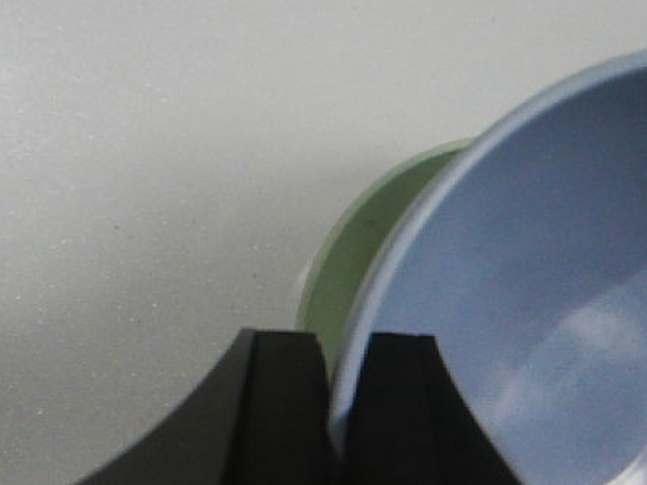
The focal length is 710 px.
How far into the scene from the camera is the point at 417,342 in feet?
0.372

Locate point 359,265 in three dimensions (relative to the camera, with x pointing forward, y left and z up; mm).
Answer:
(202, -10, -7)

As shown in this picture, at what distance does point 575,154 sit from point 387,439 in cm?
7.7

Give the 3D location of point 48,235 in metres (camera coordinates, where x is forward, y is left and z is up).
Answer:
(0.256, 0.098, 0.003)

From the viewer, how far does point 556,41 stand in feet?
0.932

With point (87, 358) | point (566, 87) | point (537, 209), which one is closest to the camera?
point (566, 87)

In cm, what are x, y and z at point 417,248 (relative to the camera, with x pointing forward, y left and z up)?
(13.7, -1.8, -0.1)

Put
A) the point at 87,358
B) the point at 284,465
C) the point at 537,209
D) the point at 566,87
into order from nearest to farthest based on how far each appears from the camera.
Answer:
the point at 284,465
the point at 566,87
the point at 537,209
the point at 87,358

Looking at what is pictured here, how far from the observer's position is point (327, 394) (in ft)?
0.333

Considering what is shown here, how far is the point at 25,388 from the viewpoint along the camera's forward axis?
0.248m

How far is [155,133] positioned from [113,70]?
29 mm

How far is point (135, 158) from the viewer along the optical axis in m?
0.262

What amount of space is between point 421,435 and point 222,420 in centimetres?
2.5

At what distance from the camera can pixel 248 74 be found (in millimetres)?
271

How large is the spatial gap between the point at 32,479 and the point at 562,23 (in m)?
0.260

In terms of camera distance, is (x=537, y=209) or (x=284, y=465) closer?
(x=284, y=465)

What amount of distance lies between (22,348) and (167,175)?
0.077 m

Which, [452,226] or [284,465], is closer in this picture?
[284,465]

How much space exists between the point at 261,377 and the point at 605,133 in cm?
8.2

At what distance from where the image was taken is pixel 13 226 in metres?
0.255

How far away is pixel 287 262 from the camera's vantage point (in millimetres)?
262

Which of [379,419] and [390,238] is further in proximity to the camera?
[390,238]

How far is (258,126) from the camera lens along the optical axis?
0.268 m
